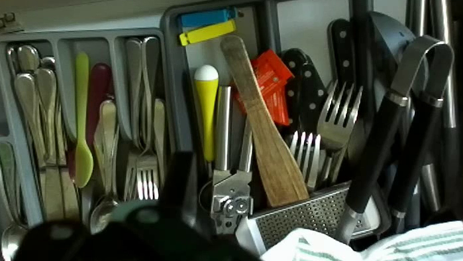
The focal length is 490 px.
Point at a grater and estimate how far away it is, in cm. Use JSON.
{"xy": [312, 214], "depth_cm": 57.2}
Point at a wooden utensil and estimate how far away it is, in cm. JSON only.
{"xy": [283, 179], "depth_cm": 56.2}
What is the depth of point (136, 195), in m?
0.591
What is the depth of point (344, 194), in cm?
56.4
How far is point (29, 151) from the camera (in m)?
0.581
